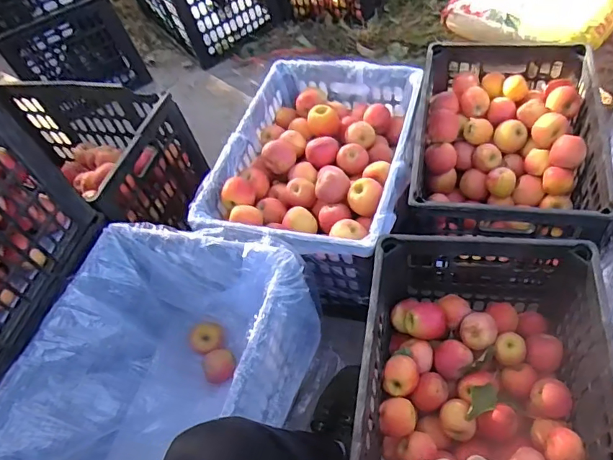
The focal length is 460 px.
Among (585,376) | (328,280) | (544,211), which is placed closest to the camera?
(585,376)

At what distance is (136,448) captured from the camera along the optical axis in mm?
787

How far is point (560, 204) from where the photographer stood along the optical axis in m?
0.902

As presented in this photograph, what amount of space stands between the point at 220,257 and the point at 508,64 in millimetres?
799

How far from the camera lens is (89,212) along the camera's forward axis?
0.906 m

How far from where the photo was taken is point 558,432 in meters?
0.605

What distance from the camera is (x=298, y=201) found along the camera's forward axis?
914 mm

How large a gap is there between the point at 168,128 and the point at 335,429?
2.553ft

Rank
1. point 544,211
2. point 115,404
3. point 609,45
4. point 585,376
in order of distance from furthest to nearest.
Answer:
point 609,45, point 115,404, point 544,211, point 585,376

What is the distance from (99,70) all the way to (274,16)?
61.8cm

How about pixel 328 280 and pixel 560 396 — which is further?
pixel 328 280

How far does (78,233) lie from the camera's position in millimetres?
891

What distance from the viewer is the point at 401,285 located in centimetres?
84.1

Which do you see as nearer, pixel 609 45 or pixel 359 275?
pixel 359 275

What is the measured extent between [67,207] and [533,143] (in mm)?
913

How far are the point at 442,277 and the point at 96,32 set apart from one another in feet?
4.765

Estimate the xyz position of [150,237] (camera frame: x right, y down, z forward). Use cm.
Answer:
(-26.3, 2.1, 85.5)

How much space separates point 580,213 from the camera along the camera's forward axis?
0.703 m

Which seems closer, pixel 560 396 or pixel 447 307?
pixel 560 396

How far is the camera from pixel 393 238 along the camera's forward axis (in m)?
0.741

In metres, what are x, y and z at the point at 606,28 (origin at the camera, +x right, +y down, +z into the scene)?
(0.733, -0.484, 1.093)

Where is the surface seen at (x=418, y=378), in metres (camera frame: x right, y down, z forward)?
(0.190, 0.253, 0.731)

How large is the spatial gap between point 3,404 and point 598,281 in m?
0.873
